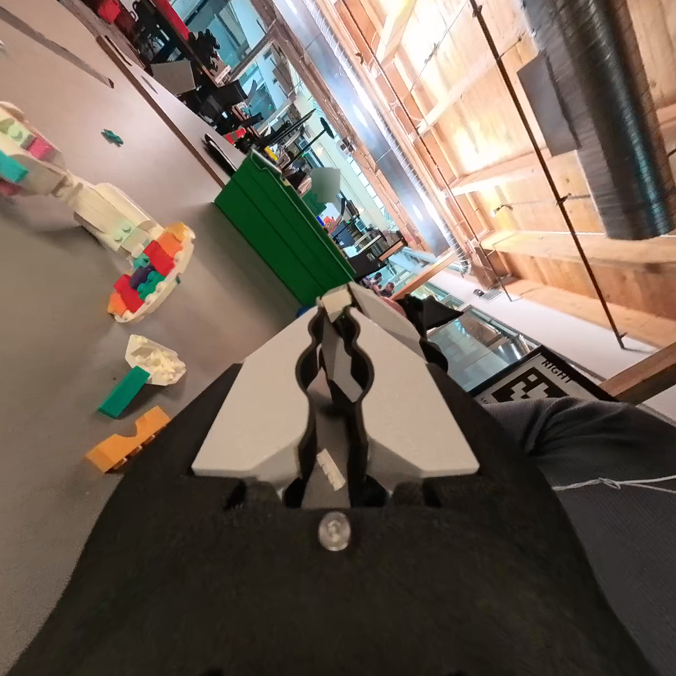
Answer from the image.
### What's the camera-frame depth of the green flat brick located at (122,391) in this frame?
Approx. 12.9 cm

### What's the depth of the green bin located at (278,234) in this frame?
Approx. 47.3 cm

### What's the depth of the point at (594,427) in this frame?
Approx. 31.7 cm

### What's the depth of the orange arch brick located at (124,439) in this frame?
Approx. 11.6 cm

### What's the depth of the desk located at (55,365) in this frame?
Approx. 11.9 cm

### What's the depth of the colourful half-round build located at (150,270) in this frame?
Approx. 14.3 cm

